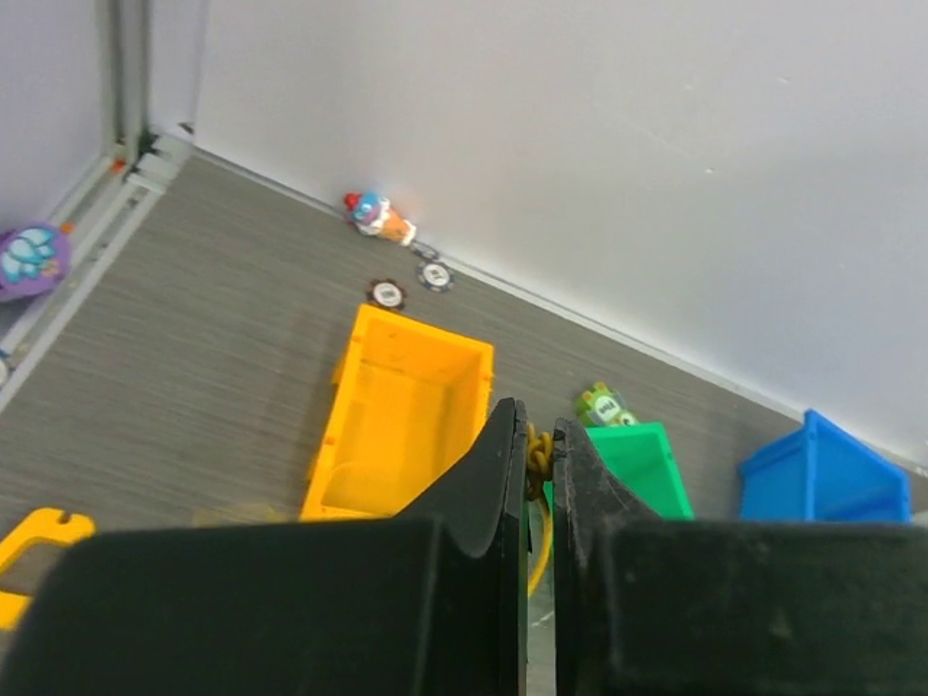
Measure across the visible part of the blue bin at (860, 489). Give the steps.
Physical size ≈ 16.9 cm
Edges: (740, 466), (895, 466)
Apparent size = 895 − 740 = 155 px
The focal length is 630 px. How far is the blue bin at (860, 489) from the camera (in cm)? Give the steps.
Depth = focal length × physical size / apparent size = 630 × 16.9 / 155 = 68.7 cm
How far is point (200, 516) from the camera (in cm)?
45.0
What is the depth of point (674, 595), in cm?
3.4
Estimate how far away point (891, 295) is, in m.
0.683
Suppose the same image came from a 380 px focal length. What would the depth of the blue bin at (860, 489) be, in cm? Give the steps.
Depth = focal length × physical size / apparent size = 380 × 16.9 / 155 = 41.4 cm
